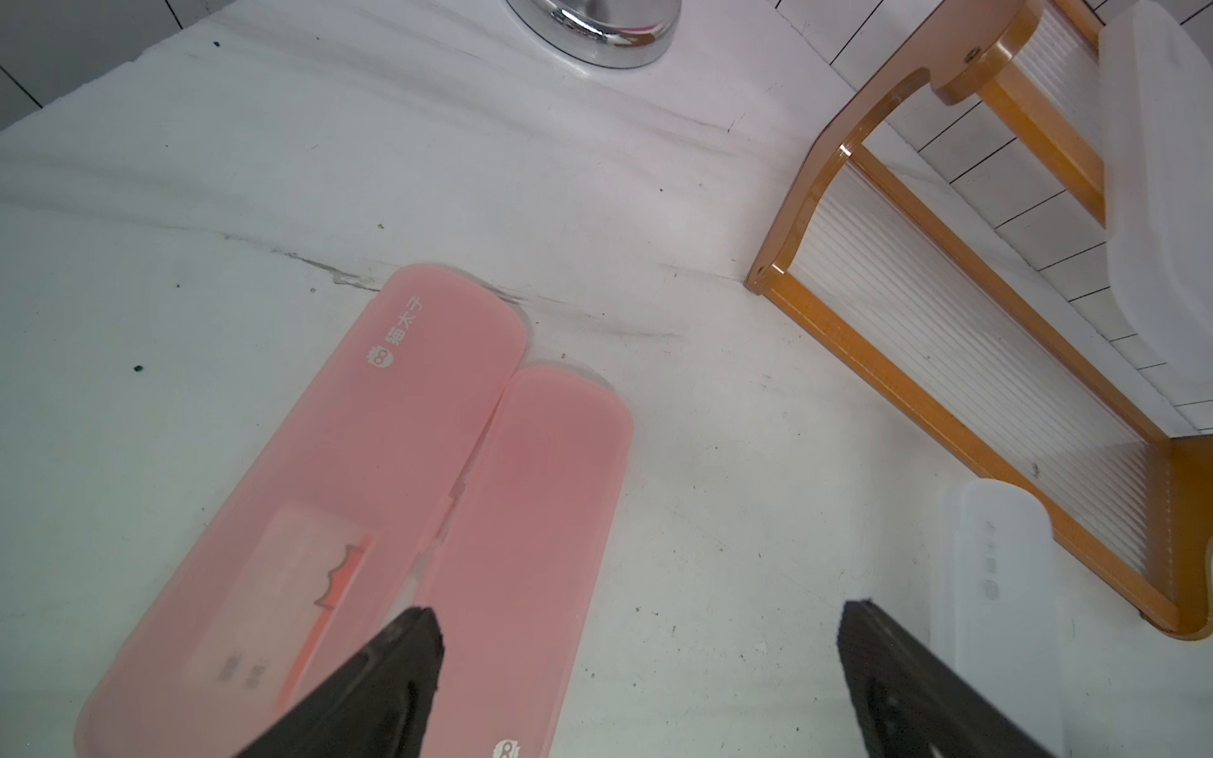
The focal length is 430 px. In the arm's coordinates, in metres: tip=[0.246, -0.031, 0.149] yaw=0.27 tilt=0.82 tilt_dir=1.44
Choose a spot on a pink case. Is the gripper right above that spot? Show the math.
Pink case: pixel (280, 593)
Where the gripper would land: (524, 559)
Gap right in the picture ~ -0.097 m
Gap up in the picture ~ -0.008 m
Picture right, in the arm's axes = (cos(yaw), sin(yaw)) = (cos(0.27), sin(0.27)) = (0.964, 0.267)
Picture up, in the arm's axes = (-sin(yaw), cos(yaw)) = (-0.267, 0.964)
Move = gap right * picture right + gap up * picture up = -0.097 * (0.964, 0.267) + (-0.008) * (-0.267, 0.964) = (-0.091, -0.034) m
Goal = tip + move = (0.246, -0.031) + (-0.091, -0.034) = (0.155, -0.065) m
Distance to move = sqrt((-0.091)**2 + (-0.034)**2) = 0.097 m
Lined up (within 0.02 m)? 0.097 >= 0.02, so no
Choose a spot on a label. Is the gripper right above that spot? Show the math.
Label: pixel (263, 635)
Where the gripper would land: (524, 559)
Gap right in the picture ~ -0.099 m
Gap up in the picture ~ -0.021 m
Picture right, in the arm's axes = (cos(yaw), sin(yaw)) = (cos(0.27), sin(0.27)) = (0.964, 0.267)
Picture up, in the arm's axes = (-sin(yaw), cos(yaw)) = (-0.267, 0.964)
Move = gap right * picture right + gap up * picture up = -0.099 * (0.964, 0.267) + (-0.021) * (-0.267, 0.964) = (-0.090, -0.047) m
Goal = tip + move = (0.246, -0.031) + (-0.090, -0.047) = (0.156, -0.078) m
Distance to move = sqrt((-0.090)**2 + (-0.047)**2) = 0.102 m
Lined up (within 0.02 m)? 0.102 >= 0.02, so no
